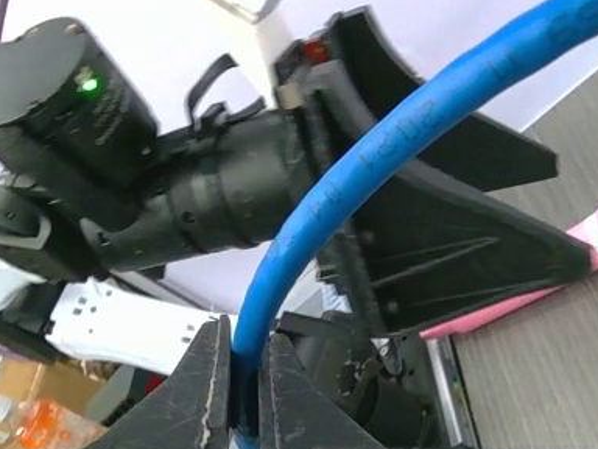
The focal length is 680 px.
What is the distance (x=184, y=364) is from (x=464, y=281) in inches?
6.18

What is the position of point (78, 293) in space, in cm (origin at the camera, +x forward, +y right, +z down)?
(53.6, -18.0, 5.6)

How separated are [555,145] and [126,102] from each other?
1.472 ft

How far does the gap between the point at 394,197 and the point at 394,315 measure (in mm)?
48

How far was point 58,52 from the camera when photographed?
0.245 m

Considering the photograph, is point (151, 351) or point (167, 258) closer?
point (167, 258)

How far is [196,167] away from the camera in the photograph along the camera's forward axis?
27.4cm

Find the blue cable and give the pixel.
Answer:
(531, 35)

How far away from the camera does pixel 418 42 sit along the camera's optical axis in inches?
25.52

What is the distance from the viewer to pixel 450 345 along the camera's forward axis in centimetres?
56.6

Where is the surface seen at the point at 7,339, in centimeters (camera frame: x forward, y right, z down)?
(52.4, -23.6, 9.2)

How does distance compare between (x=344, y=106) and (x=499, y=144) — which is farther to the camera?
(x=499, y=144)

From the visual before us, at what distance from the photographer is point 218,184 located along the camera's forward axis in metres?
0.270

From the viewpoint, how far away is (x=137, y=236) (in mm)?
293

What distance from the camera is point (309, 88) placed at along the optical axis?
0.216m

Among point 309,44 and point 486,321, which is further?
point 486,321

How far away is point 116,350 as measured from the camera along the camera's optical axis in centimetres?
50.9
